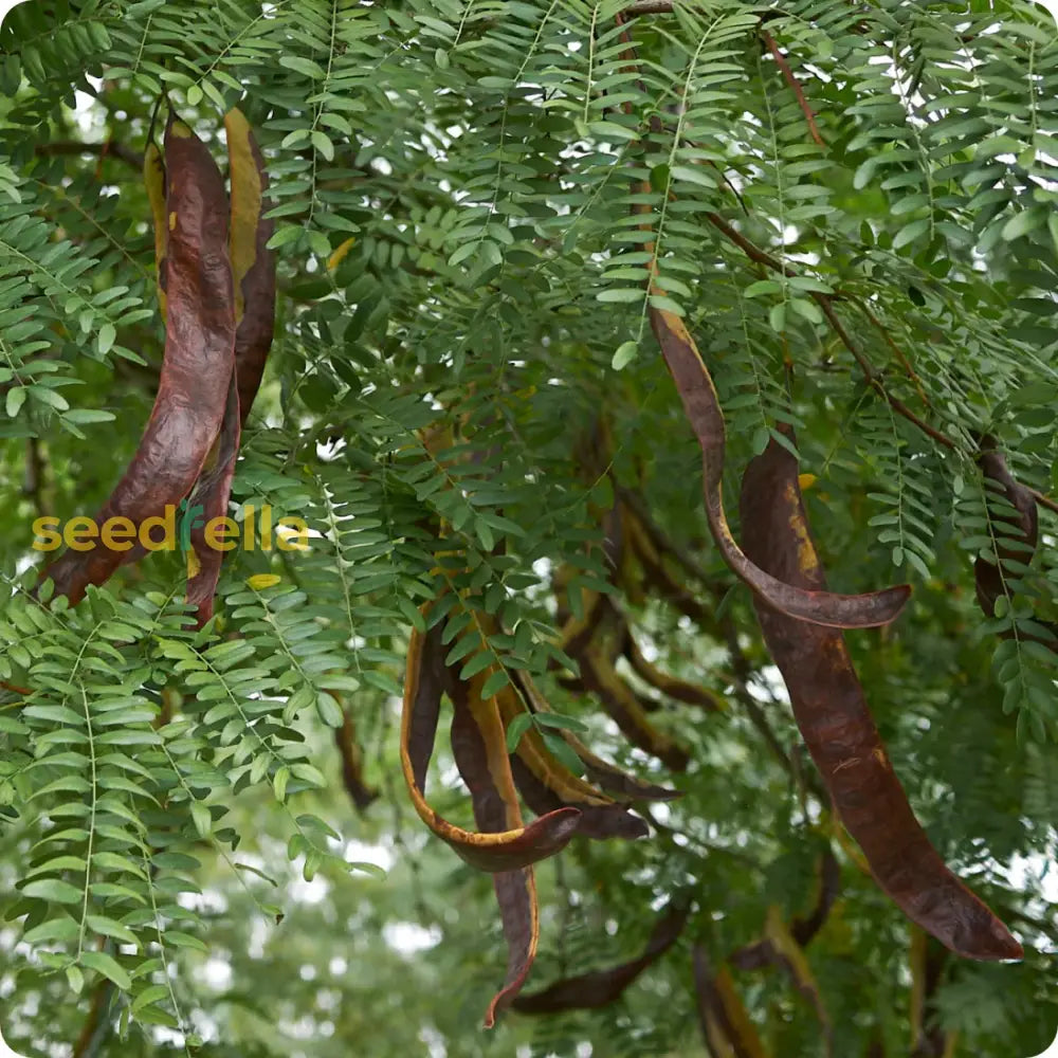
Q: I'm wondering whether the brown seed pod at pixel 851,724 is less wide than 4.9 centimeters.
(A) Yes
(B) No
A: (A) Yes
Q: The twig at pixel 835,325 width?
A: 0.4 centimeters
